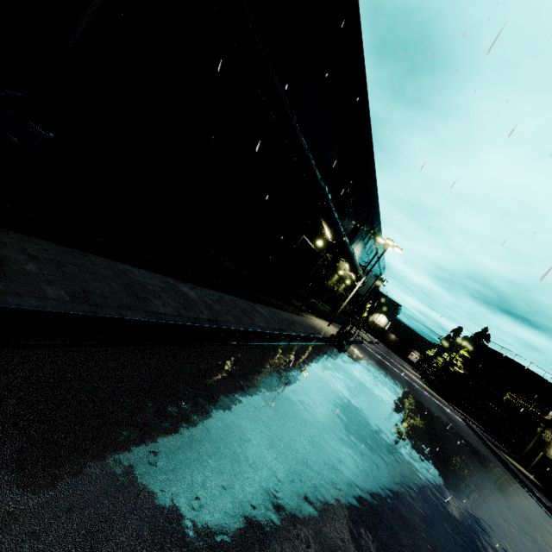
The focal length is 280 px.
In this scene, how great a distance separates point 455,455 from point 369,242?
1919 cm

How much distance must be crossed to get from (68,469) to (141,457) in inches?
28.2

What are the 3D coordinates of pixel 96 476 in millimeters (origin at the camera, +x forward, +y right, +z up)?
(2568, -1673, -1866)

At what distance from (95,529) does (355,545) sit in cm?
358

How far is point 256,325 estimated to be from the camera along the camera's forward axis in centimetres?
977

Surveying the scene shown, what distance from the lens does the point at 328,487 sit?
470 cm

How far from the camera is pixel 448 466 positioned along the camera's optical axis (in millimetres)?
10961

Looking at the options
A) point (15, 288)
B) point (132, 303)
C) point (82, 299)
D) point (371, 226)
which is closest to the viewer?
point (15, 288)

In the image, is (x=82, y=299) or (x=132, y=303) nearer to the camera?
(x=82, y=299)

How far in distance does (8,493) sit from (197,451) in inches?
75.1

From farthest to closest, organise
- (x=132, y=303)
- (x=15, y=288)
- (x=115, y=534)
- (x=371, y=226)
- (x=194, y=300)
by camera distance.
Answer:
1. (x=371, y=226)
2. (x=194, y=300)
3. (x=132, y=303)
4. (x=15, y=288)
5. (x=115, y=534)

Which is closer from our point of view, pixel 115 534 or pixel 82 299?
pixel 115 534

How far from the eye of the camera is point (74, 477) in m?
2.45

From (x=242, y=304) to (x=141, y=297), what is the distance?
5737mm

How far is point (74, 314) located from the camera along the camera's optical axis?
3961 millimetres

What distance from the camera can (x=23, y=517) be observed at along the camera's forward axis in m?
2.02

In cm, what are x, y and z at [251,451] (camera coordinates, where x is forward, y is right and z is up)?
(425, -38, -271)

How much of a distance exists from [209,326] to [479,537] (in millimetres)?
8538

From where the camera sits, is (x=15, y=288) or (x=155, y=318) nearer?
(x=15, y=288)

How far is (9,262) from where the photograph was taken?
13.2ft

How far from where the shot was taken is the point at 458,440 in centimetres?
1850

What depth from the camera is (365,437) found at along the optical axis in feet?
25.8

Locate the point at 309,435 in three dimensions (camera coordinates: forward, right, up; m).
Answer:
(5.86, 0.70, -3.39)
